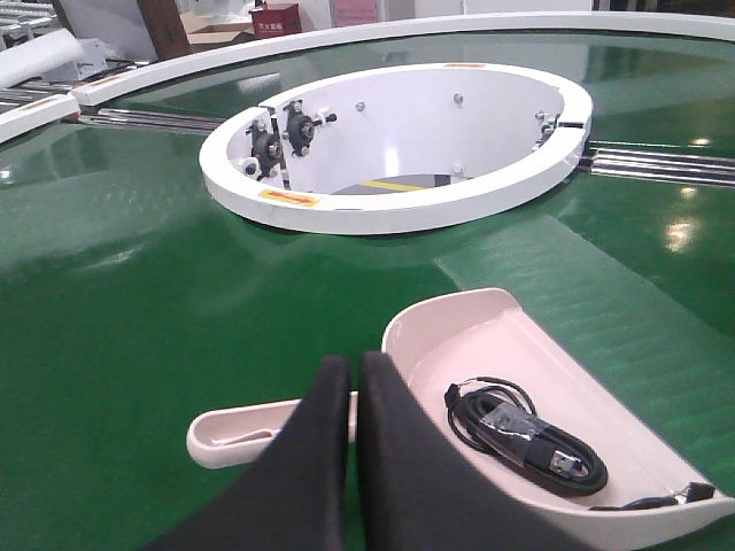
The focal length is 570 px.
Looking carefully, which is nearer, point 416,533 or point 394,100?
point 416,533

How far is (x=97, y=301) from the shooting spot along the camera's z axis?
604 mm

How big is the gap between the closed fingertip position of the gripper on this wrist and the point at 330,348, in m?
0.380

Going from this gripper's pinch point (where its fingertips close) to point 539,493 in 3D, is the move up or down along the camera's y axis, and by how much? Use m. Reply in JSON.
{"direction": "down", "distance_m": 0.118}

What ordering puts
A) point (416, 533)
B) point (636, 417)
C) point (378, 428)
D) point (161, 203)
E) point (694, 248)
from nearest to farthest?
1. point (416, 533)
2. point (378, 428)
3. point (636, 417)
4. point (694, 248)
5. point (161, 203)

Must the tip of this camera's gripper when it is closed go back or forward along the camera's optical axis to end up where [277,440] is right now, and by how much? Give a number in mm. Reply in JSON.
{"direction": "back", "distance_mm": 39}

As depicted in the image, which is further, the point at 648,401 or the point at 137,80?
the point at 137,80

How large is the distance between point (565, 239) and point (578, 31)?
1.050 meters

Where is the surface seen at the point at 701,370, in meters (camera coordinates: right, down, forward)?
(0.261, 0.088, 0.425)

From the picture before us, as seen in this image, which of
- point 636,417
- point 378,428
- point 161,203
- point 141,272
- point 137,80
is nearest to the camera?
point 378,428

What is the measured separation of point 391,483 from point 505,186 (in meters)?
0.606

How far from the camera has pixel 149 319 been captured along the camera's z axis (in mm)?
564

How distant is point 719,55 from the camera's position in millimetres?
1121

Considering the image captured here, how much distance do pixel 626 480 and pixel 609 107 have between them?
29.26 inches

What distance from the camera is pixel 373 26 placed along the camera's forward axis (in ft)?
5.368

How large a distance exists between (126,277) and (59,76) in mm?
1327

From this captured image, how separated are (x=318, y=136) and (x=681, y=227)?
69.7 cm

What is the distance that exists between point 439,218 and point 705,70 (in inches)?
29.70

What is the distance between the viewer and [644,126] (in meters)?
0.853

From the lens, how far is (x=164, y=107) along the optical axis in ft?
4.138

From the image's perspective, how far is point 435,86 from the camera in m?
1.136

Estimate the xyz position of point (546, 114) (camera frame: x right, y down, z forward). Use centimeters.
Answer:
(32.3, -22.8, 94.0)

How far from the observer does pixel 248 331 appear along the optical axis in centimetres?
53.0

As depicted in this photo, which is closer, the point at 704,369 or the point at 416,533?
the point at 416,533

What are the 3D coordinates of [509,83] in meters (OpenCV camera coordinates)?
(0.290, -0.307, 1.037)

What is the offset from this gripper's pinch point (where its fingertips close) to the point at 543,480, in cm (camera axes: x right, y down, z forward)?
(11.8, 10.9, 22.8)

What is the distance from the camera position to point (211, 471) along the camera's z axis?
0.398m
